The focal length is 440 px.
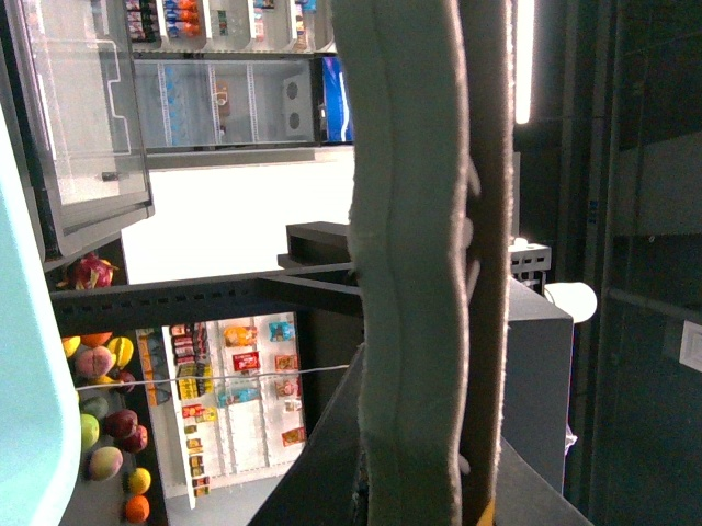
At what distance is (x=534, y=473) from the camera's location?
0.209 ft

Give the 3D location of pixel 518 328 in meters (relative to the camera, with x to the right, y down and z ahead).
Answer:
(0.110, 0.040, 0.286)

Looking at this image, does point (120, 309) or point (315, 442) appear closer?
point (315, 442)

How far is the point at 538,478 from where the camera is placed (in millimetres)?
63

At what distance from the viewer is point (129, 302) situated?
60.6 centimetres

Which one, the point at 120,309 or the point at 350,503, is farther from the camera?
the point at 120,309

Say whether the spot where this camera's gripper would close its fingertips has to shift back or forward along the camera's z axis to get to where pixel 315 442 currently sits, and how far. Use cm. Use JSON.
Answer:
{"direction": "back", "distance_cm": 3.3}

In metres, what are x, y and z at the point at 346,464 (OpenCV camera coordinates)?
(-0.001, 0.030, 0.065)

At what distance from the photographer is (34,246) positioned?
0.195 m

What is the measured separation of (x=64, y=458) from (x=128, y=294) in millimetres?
438

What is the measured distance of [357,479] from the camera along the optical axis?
0.063 m

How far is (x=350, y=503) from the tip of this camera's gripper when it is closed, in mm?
45

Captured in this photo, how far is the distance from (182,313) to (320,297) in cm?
21.1

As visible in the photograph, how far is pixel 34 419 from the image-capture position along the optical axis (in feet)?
0.650

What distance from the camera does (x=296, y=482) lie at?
0.061 meters

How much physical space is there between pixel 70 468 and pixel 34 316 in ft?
0.250

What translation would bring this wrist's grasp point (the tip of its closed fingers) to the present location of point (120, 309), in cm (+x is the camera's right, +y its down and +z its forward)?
(-32.8, 3.8, 50.2)

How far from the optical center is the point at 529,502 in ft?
0.196

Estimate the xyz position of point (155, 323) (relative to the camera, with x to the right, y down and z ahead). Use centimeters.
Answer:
(-28.2, 8.2, 63.1)

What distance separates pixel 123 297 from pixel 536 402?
0.538 metres

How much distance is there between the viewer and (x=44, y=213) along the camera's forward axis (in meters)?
0.656

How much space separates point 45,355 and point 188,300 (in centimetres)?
43.8

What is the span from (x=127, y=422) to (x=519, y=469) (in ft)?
4.664
